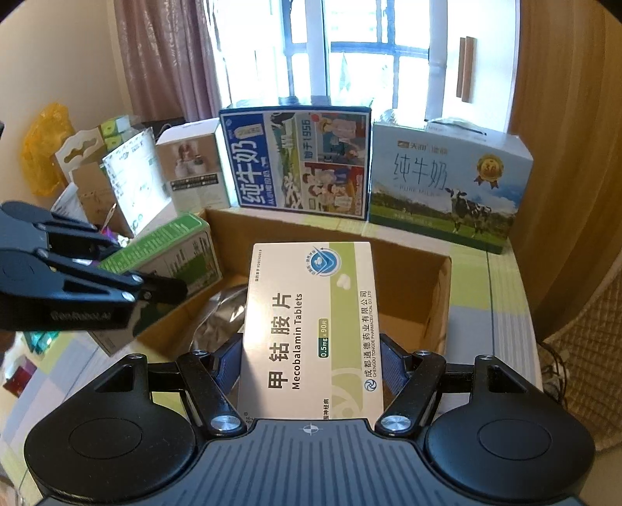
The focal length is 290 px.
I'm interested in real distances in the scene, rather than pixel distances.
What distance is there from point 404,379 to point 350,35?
9.927ft

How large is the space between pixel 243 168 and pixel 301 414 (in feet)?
1.716

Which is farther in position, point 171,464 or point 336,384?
point 336,384

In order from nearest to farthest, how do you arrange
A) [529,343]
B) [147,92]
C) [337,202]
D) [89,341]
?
1. [529,343]
2. [89,341]
3. [337,202]
4. [147,92]

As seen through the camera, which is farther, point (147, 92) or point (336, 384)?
point (147, 92)

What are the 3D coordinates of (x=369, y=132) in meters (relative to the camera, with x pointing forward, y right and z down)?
(0.431, 0.095, -0.220)

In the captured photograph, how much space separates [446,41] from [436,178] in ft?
3.743

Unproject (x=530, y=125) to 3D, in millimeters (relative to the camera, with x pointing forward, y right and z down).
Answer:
(403, 434, -284)

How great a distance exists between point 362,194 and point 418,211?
0.109 meters

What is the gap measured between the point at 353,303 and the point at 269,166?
457mm

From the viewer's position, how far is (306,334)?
0.130 metres

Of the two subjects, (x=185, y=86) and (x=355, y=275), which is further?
(x=185, y=86)

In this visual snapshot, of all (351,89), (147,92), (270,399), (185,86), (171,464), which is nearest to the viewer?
(171,464)

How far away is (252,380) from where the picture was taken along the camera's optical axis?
0.398 ft

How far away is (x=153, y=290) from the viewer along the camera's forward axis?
16.5cm

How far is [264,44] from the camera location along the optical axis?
2.008m

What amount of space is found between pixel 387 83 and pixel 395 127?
2.598m

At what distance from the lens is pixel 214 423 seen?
5.7cm

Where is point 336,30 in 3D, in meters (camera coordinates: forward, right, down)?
(2.076, 0.248, -2.251)

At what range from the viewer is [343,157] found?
1.561ft

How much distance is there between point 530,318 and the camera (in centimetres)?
36.4

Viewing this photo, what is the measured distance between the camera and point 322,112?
1.401 feet

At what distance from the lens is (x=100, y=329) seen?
11.7 centimetres
